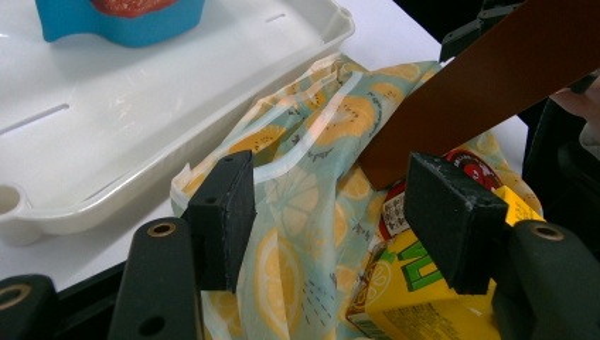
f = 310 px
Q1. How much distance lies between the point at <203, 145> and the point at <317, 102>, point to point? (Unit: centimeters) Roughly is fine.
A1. Around 10 cm.

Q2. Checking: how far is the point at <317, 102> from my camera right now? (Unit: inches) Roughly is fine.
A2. Around 10 in.

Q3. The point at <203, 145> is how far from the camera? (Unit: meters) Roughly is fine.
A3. Around 0.19 m.

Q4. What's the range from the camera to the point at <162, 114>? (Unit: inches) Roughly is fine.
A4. Around 8 in.

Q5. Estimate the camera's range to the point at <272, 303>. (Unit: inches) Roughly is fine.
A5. Around 4 in.

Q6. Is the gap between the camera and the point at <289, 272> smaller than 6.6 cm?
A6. No.

